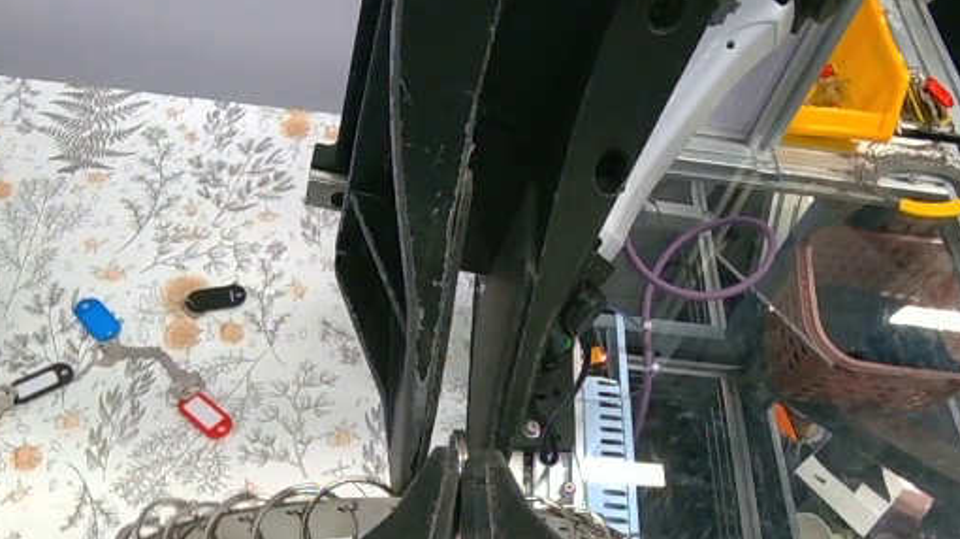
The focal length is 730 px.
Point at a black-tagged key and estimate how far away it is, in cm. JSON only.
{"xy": [217, 296], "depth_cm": 60.6}
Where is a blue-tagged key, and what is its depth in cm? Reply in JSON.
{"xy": [91, 313], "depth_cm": 58.3}
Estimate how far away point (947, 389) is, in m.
0.66
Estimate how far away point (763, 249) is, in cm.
71.9
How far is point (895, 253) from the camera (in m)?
0.74
